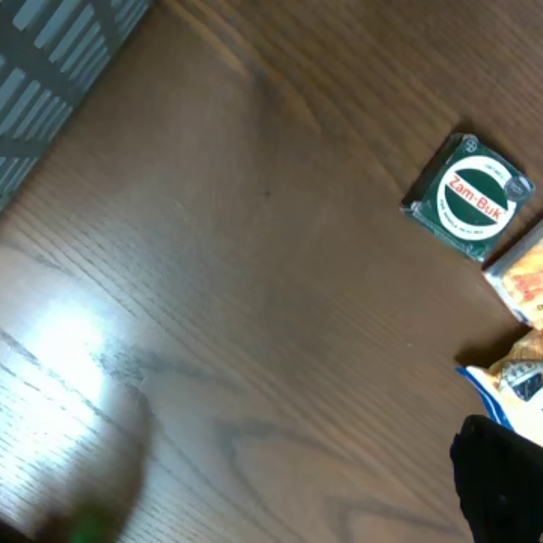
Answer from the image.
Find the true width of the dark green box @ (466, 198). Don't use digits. seven centimetres
